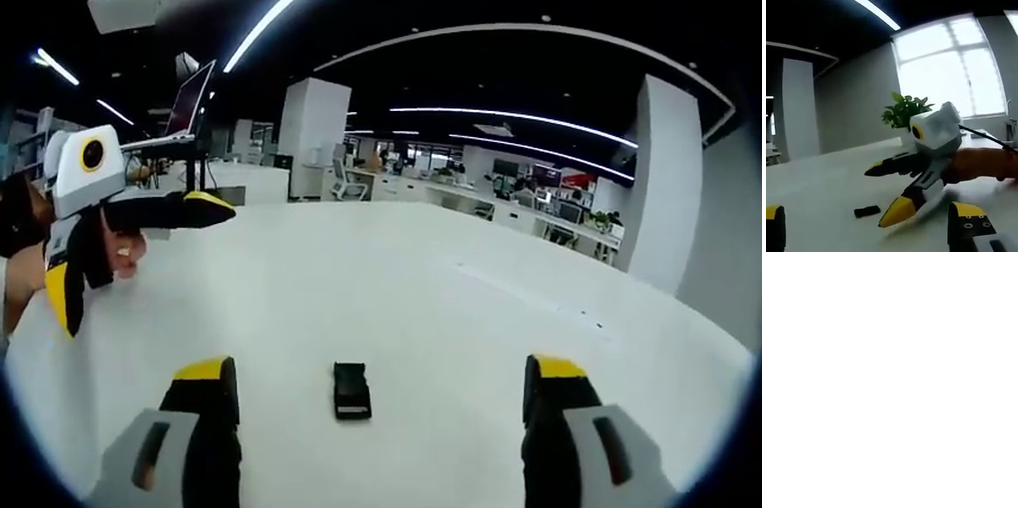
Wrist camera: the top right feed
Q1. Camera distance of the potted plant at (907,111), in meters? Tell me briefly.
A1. The range from the camera to the potted plant at (907,111) is 0.925 meters.

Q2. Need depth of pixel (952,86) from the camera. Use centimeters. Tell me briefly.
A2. Pixel (952,86) lies at roughly 206.8 centimeters from the camera.

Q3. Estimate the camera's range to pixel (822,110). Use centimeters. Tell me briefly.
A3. Relative to the camera, pixel (822,110) sits at a depth of 341.9 centimeters.

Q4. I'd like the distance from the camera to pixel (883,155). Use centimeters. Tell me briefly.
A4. In this image, the depth of pixel (883,155) is roughly 70.3 centimeters.

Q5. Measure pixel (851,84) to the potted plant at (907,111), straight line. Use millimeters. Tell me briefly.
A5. The segment joining pixel (851,84) and the potted plant at (907,111) has a length of 2342 millimeters.

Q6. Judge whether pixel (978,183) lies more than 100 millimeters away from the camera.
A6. yes

